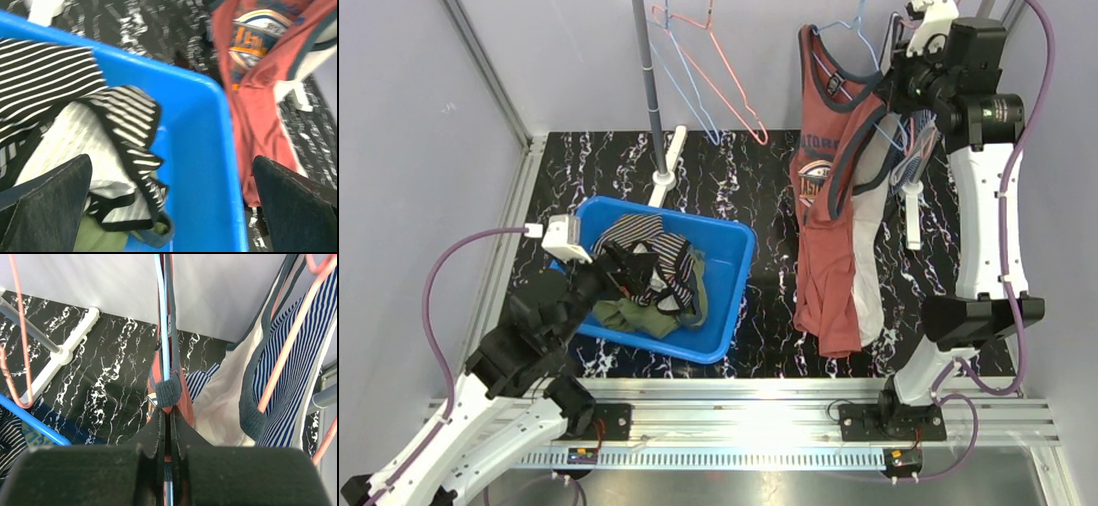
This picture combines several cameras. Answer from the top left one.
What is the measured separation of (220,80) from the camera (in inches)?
24.55

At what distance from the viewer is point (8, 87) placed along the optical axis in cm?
27.3

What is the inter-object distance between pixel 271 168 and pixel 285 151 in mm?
452

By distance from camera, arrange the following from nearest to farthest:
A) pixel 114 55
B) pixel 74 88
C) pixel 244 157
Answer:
1. pixel 74 88
2. pixel 114 55
3. pixel 244 157

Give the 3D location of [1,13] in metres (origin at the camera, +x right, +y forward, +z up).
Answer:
(-0.180, 0.302, 0.121)

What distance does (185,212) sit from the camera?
0.406 m

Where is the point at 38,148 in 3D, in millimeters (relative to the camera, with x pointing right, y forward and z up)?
(-113, 242, -20)

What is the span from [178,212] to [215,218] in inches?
3.15

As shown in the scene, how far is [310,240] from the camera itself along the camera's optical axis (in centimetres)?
8.7

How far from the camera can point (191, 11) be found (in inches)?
26.87

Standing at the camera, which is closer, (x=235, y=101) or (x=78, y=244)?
(x=78, y=244)

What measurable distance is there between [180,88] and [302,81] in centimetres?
53.6

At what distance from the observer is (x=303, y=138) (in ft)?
2.219

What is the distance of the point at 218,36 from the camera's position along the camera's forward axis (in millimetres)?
592

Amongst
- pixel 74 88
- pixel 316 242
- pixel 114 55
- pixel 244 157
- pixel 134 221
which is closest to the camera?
pixel 316 242

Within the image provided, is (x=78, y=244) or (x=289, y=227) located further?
(x=78, y=244)

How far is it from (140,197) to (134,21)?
0.411 meters

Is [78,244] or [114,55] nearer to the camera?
[78,244]

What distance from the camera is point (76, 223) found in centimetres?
12.7

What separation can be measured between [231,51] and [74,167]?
0.506 m

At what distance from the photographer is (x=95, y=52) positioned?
34.2 cm

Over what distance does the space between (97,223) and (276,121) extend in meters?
0.415

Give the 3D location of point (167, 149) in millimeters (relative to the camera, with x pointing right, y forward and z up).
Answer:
(-2, 473, -40)
